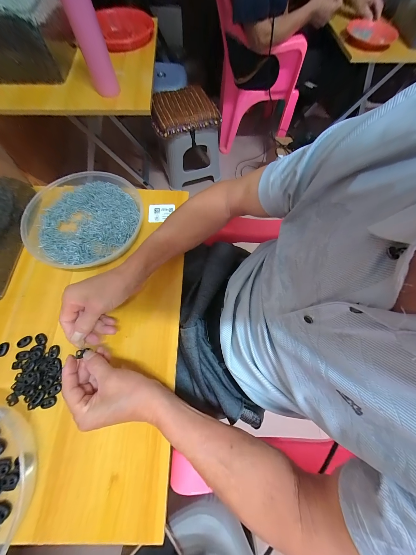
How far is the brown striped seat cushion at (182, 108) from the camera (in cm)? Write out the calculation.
Opposite edges: (151, 121), (216, 106)
True size ≈ 29.3 cm
Size in the image = sqrt((216 - 151)^2 + (121 - 106)^2) = 67 px
Focal length ≈ 190 px
Distance = focal length * true size / size in the image = 190 * 29.3 / 67 = 83.1 cm
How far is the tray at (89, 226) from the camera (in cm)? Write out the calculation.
Opposite edges: (20, 221), (142, 221)
True size ≈ 25.3 cm
Size in the image = 142 - 20 = 122 px
Distance = focal length * true size / size in the image = 190 * 25.3 / 122 = 39.4 cm
